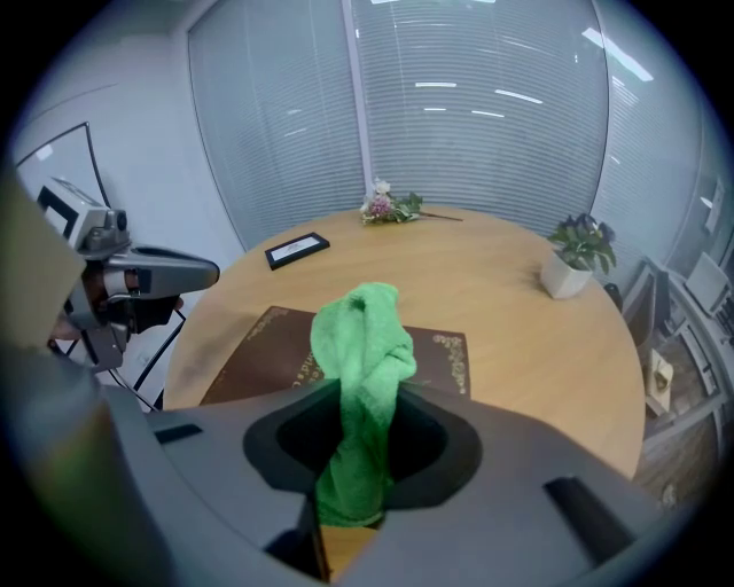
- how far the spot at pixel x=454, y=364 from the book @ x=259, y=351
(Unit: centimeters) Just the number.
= 17.9
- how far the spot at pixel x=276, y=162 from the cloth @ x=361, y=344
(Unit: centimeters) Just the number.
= 105.4
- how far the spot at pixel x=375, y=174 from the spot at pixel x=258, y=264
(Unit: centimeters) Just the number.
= 61.0
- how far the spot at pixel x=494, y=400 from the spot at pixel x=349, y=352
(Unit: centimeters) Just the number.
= 15.6
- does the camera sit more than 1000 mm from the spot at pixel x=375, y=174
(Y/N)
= N
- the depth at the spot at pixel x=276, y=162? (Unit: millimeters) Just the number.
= 706
